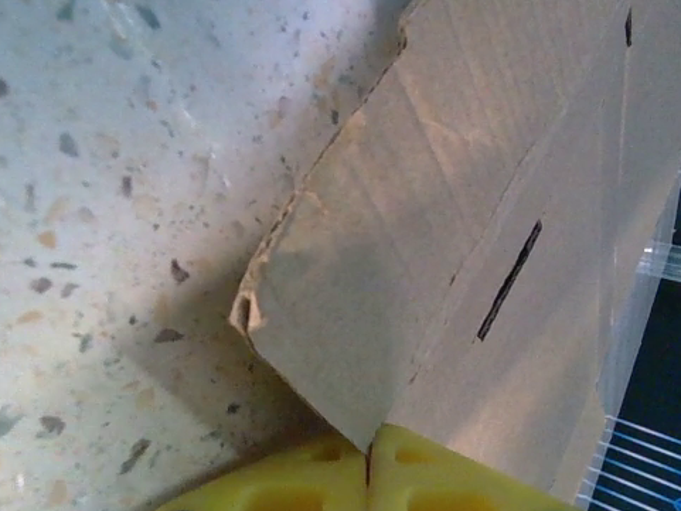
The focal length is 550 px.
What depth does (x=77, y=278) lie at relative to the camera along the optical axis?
5.4cm

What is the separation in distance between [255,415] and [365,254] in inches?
1.14

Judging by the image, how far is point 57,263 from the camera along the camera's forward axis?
0.052m

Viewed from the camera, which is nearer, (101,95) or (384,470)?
(101,95)

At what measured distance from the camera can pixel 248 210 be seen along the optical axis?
2.75 inches

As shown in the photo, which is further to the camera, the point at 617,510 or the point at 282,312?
the point at 617,510

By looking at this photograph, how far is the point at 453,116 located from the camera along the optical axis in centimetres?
10.0

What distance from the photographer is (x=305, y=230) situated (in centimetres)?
7.3

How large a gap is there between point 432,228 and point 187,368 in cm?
5.2

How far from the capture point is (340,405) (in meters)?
0.082

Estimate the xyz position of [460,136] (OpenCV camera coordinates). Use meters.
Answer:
(0.023, -0.023, 0.104)

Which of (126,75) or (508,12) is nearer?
(126,75)

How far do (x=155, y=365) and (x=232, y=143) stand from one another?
0.027 meters

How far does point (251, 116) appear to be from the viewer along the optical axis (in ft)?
0.219

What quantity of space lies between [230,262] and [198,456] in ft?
0.086

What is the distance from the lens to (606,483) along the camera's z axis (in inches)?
26.57

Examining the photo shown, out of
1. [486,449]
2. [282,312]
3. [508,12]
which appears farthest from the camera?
[486,449]

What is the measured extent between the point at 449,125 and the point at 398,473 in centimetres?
6.0

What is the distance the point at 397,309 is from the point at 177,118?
5.1 cm

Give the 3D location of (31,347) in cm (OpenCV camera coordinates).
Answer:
(-2.8, 0.8, 5.1)

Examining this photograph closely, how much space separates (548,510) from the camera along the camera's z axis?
0.207 ft

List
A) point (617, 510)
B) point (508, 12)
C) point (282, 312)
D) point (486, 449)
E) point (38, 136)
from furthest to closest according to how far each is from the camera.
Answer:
point (617, 510), point (486, 449), point (508, 12), point (282, 312), point (38, 136)

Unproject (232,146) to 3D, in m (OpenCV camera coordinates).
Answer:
(-0.013, -0.013, 0.065)
